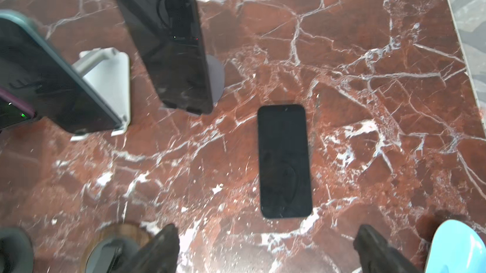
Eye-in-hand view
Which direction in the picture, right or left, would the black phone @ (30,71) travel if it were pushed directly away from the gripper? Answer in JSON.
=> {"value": "left"}
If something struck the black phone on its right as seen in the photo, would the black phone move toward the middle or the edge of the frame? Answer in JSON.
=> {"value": "the edge"}
